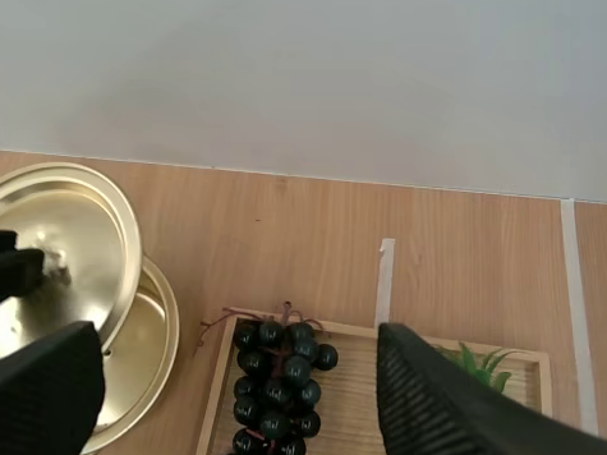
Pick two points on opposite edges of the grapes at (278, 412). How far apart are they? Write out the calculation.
Actual span ~ 6.6 cm
Endpoints: (233, 406), (320, 419)
Span in the image = sqrt((320 - 233)**2 + (419 - 406)**2) = 88 px
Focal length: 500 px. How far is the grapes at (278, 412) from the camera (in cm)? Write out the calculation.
Distance from the camera = focal length * actual span / span in the image = 500 * 6.6 / 88 = 37.5 cm
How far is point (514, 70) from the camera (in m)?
0.335
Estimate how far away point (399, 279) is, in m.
0.455
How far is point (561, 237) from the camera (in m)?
0.456
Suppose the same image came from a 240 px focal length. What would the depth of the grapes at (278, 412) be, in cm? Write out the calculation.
Distance from the camera = focal length * actual span / span in the image = 240 * 6.6 / 88 = 18.0 cm
